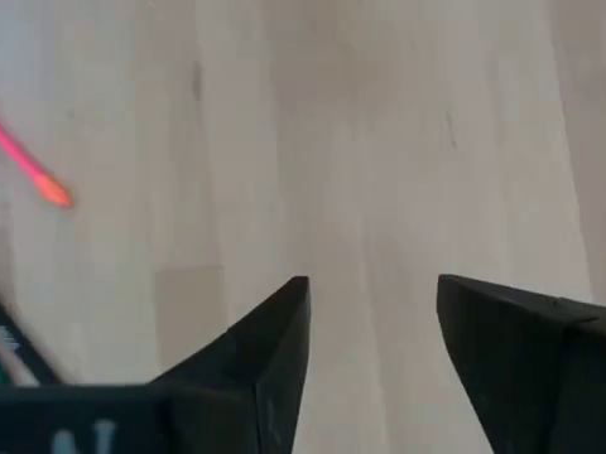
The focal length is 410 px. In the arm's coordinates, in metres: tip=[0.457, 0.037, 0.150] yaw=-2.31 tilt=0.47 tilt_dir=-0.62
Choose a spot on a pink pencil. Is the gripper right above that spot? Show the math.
Pink pencil: pixel (54, 194)
Spot straight below the gripper: (368, 276)
Error right in the image: about -0.207 m
Error up in the image: about 0.052 m
Image right, in the arm's axes = (cos(yaw), sin(yaw)) = (cos(-2.31), sin(-2.31)) = (-0.674, -0.739)
Image up, in the arm's axes = (-sin(yaw), cos(yaw)) = (0.739, -0.674)
Move = error right * image right + error up * image up = -0.207 * (-0.674, -0.739) + 0.052 * (0.739, -0.674) = (0.178, 0.118) m
New position = tip + move = (0.457, 0.037) + (0.178, 0.118) = (0.635, 0.155) m
Length of the move = sqrt(0.178^2 + 0.118^2) = 0.214 m
Lined up (within 0.02 m)? 0.214 >= 0.02, so no
